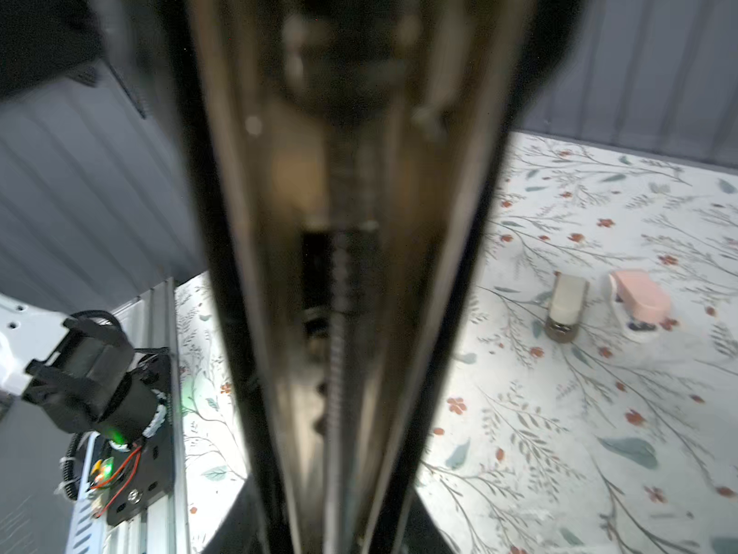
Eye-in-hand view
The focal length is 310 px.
how far apart point <224, 467> and point <585, 339>
(in cm)
about 37.9cm
How far off is point <136, 388> from point <631, 127> (cm)?
about 77.2cm
I need to know: is point <142, 296> over 20cm from the camera? Yes or no?
yes
am i right that point <585, 339> is further from camera than point <145, 348>
Yes or no?
no
